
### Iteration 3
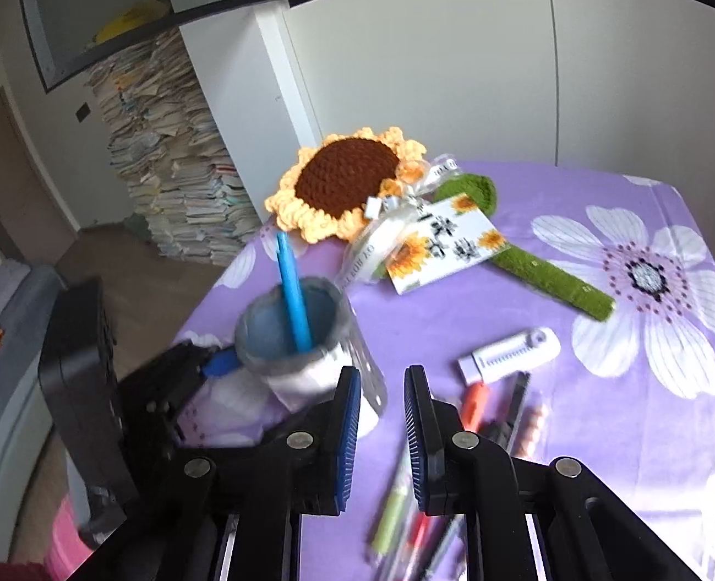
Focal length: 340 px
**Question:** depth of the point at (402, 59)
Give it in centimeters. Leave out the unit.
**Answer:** 53.3

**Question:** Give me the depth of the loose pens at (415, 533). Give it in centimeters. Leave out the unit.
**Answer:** 16.7


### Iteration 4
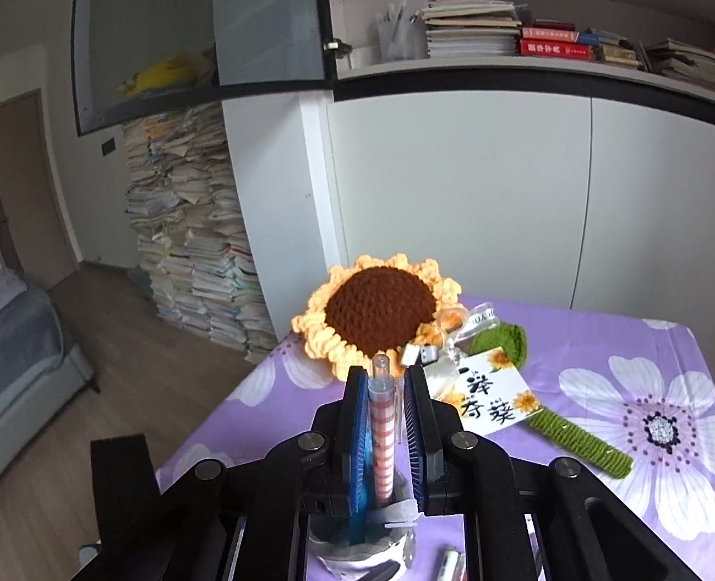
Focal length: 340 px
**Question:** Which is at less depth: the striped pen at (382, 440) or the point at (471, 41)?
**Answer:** striped pen at (382, 440)


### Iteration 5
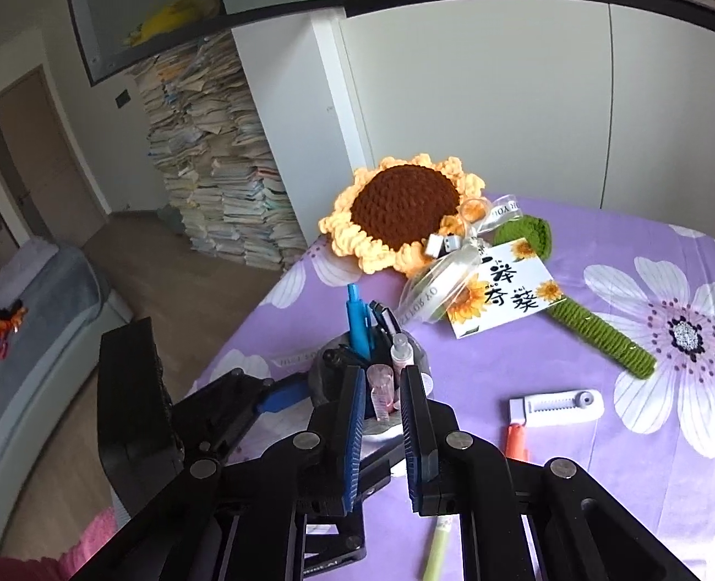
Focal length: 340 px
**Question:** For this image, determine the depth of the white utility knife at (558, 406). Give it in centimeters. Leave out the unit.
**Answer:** 21.4

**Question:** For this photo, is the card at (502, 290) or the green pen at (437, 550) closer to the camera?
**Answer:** green pen

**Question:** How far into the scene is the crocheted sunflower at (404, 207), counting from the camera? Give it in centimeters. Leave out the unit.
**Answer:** 36.0


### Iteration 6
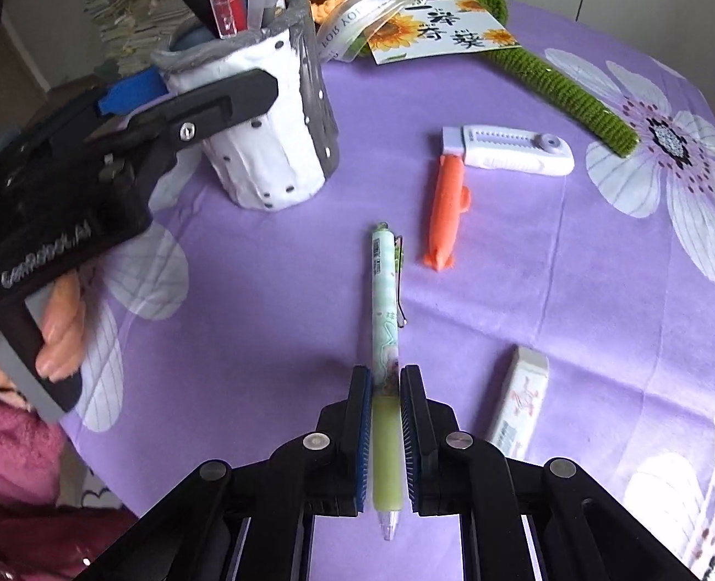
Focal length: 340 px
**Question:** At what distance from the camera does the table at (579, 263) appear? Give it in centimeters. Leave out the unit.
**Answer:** 14.3


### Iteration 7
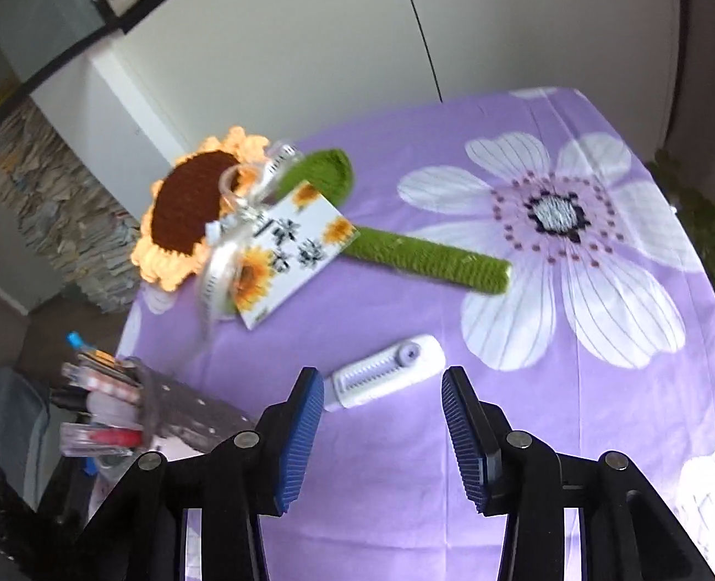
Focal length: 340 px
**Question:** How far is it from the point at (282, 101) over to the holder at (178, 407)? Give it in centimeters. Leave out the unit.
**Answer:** 57.3

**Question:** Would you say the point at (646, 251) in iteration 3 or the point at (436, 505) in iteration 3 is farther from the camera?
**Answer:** point at (646, 251) in iteration 3

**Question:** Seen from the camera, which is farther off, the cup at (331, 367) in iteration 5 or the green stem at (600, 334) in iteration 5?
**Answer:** green stem

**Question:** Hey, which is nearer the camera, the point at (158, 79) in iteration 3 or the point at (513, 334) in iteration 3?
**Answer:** point at (513, 334) in iteration 3

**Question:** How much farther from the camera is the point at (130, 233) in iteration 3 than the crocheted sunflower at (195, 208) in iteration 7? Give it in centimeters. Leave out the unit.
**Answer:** 174.3

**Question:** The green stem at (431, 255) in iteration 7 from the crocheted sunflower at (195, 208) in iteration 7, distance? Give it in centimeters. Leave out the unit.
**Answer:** 23.4

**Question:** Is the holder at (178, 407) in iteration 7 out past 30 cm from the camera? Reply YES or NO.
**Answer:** NO

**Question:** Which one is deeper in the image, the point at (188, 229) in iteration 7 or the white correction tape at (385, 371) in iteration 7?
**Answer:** point at (188, 229) in iteration 7

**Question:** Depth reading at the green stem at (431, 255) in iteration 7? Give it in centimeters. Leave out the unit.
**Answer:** 21.7

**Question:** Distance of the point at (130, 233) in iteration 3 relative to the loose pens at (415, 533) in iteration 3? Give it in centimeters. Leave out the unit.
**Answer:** 258.9

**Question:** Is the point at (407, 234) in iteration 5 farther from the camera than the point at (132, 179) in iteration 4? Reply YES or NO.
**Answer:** NO

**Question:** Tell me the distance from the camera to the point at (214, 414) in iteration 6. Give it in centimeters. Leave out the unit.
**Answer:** 13.8

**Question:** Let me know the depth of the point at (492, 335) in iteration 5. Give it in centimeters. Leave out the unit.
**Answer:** 29.2

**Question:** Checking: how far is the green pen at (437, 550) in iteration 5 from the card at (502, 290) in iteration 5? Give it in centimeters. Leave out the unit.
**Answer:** 22.6

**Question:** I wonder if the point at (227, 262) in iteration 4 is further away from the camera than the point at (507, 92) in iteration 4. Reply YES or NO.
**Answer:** YES

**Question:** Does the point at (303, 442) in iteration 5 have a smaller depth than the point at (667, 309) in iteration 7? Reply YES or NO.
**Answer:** YES

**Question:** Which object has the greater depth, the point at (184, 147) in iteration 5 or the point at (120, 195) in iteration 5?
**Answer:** point at (120, 195) in iteration 5

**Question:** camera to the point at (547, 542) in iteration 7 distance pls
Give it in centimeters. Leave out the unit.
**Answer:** 4.1

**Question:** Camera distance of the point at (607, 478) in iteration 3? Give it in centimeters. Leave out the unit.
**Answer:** 14.8

